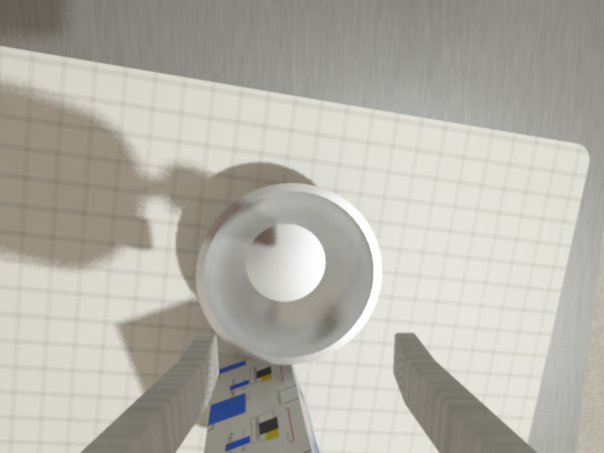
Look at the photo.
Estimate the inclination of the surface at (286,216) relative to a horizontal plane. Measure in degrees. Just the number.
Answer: 42
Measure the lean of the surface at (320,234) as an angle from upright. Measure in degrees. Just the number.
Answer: 50
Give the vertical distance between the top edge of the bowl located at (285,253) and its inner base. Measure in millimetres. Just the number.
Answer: 33
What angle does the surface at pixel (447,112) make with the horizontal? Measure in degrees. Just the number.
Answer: 0
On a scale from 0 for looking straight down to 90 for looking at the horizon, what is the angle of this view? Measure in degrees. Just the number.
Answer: 11
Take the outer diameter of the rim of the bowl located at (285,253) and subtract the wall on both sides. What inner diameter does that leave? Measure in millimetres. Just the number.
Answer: 94
